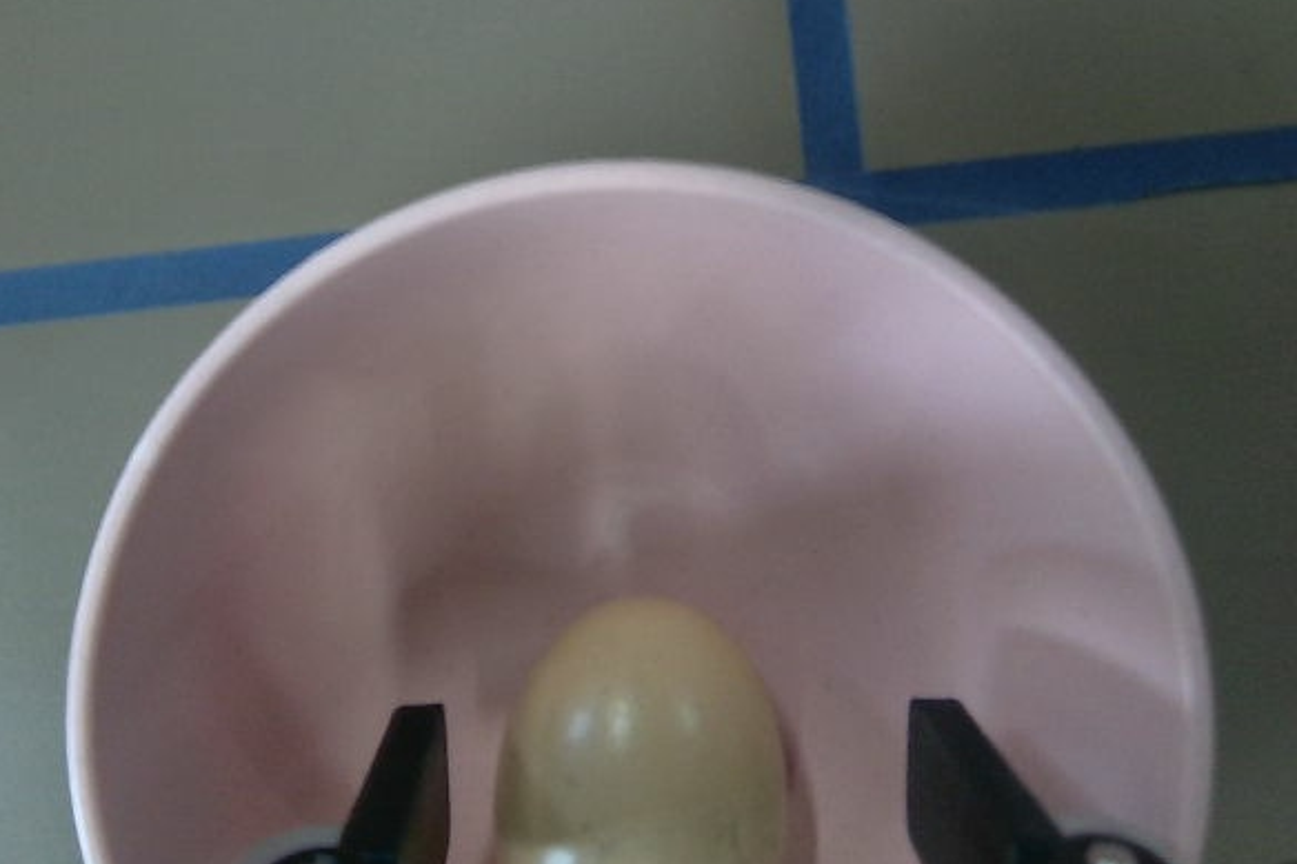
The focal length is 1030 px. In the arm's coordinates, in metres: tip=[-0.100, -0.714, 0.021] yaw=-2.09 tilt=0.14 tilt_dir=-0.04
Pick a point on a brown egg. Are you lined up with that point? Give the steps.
Brown egg: at (642, 751)
Spot straight below the gripper: (671, 747)
Error right in the image ≈ -0.004 m
Error up in the image ≈ 0.003 m
Image right, in the arm's axes = (cos(yaw), sin(yaw)) = (cos(-2.09), sin(-2.09)) = (-0.496, -0.868)
Image up, in the arm's axes = (-sin(yaw), cos(yaw)) = (0.868, -0.496)
Move = error right * image right + error up * image up = -0.004 * (-0.496, -0.868) + 0.003 * (0.868, -0.496) = (0.005, 0.002) m
Goal = tip + move = (-0.100, -0.714) + (0.005, 0.002) = (-0.095, -0.712) m
Distance to move = sqrt(0.005^2 + 0.002^2) = 0.005 m
Lined up (within 0.02 m)? 0.005 < 0.02, so yes
